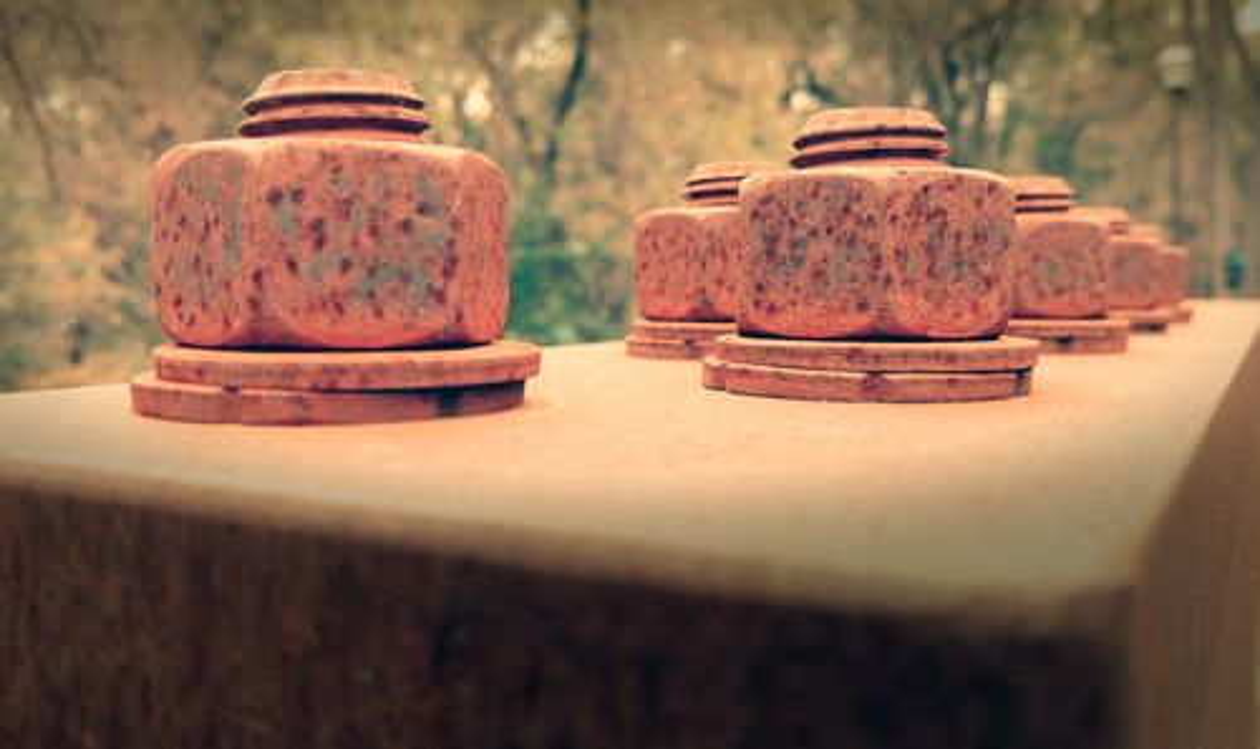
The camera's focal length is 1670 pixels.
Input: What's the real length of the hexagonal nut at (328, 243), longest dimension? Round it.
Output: about 0.04 m
